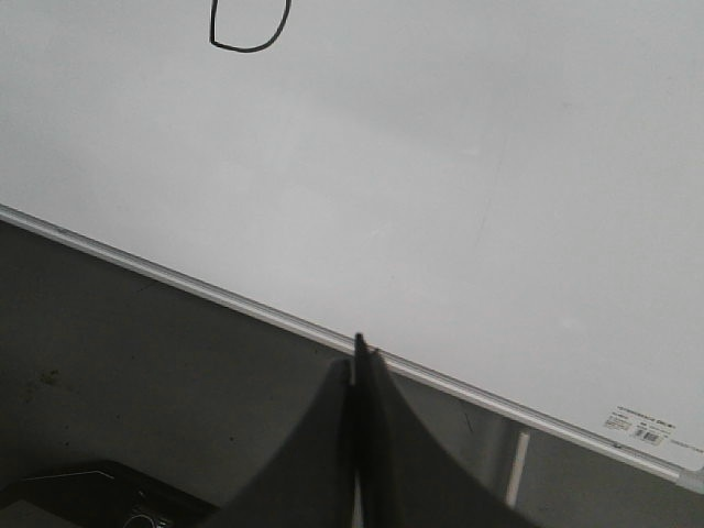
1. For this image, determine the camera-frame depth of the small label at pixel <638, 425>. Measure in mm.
Approx. 431 millimetres.
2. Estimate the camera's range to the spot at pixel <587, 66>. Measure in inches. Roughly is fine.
Approx. 12 inches.
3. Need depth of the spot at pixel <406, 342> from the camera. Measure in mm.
Approx. 459 millimetres.
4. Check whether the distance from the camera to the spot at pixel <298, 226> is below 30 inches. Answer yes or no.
Yes.
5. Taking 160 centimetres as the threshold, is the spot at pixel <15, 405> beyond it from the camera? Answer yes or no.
No.
